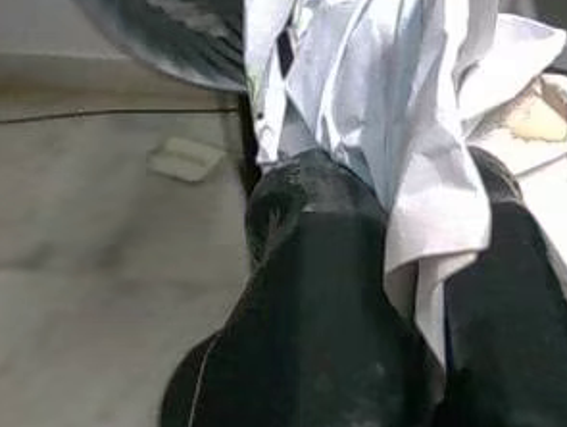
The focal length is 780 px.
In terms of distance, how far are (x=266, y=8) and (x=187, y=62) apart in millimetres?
413

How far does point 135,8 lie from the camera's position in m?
0.51

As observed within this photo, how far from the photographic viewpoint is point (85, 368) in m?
1.02

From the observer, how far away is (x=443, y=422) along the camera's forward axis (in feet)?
0.20

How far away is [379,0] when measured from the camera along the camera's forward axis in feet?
0.33

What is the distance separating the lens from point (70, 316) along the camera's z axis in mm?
1075

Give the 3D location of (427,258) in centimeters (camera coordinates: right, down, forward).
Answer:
(1.2, 0.4, 6.4)

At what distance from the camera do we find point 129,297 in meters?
1.10

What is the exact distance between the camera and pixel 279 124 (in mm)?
110

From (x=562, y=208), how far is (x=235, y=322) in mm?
54

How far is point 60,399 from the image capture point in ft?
3.24

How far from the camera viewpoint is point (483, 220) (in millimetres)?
64

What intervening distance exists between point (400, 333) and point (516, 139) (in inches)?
2.00

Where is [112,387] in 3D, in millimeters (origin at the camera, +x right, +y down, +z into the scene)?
(-208, 211, 996)

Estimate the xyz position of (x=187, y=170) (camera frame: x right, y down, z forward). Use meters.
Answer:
(-0.155, -0.071, 1.287)

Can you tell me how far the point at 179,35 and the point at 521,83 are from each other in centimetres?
43.8
